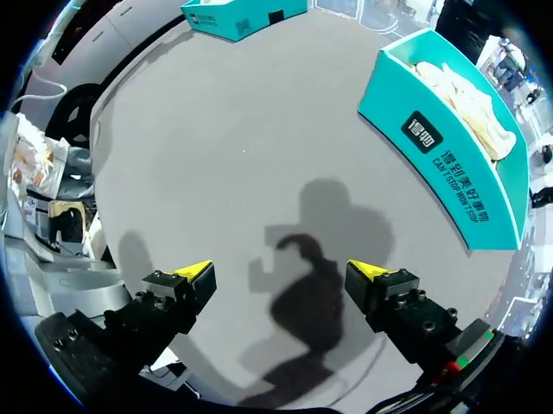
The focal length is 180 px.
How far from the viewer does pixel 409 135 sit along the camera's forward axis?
212 millimetres

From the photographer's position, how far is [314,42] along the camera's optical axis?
0.329 m

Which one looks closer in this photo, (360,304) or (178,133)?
(360,304)

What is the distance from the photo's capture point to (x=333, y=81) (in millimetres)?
298

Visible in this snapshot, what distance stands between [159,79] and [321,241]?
0.622 metres

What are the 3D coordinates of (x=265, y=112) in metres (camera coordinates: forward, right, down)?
(0.301, -0.027, -0.153)

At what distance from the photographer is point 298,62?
319 millimetres

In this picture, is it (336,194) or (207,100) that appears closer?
(336,194)

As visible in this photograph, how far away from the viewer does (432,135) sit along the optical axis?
0.172 meters

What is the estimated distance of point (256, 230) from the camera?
0.266 metres

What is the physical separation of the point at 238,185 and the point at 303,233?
0.407 feet

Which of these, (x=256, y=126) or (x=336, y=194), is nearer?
(x=336, y=194)

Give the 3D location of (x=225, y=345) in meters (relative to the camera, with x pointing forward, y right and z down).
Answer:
(0.235, -0.097, 0.260)

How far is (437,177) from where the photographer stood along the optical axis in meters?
0.209

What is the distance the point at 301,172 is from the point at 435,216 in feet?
0.811

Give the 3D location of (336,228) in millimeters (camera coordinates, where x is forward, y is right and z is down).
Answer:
(252, 80, 42)

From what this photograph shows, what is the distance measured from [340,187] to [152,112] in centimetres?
47.7

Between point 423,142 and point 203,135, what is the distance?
0.371 metres

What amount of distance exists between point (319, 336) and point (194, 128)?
0.437 meters

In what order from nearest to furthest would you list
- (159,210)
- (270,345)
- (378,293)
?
(378,293) < (270,345) < (159,210)

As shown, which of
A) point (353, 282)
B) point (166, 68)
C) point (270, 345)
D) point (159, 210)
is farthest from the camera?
point (166, 68)

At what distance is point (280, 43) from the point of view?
340 mm

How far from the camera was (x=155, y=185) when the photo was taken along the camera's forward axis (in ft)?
1.002
